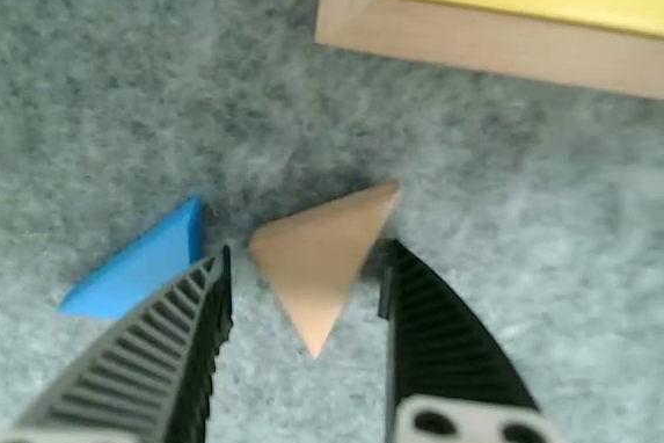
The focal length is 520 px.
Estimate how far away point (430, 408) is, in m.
0.073
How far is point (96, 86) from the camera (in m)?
0.107
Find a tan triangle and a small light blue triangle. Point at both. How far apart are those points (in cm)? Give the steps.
Tan triangle: at (309, 254), depth ≈ 11.3 cm
Small light blue triangle: at (166, 252), depth ≈ 11.9 cm
Difference in the image plane ≈ 3.2 cm
Depth difference = 11.9 − 11.3 = 0.6 cm
Distance = √(difference in the image plane² + depth difference²) = √(3.2² + 0.6²) = 3.3 cm
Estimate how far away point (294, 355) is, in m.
0.132
